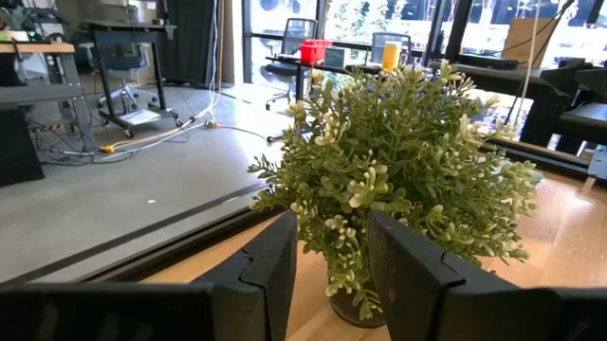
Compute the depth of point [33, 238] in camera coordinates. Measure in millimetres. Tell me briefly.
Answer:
Point [33, 238] has a depth from the camera of 1514 mm.
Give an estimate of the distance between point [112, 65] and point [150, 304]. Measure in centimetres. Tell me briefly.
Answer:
The direct distance between point [112, 65] and point [150, 304] works out to 360.2 cm.
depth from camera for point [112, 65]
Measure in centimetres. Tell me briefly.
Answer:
In this image, the depth of point [112, 65] is roughly 293.4 cm.
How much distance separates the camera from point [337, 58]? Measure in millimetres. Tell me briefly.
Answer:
In camera coordinates, point [337, 58] has a depth of 2369 mm.
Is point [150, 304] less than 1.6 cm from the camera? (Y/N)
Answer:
N
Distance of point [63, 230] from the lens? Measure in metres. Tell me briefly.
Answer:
Point [63, 230] is at a depth of 1.580 m.
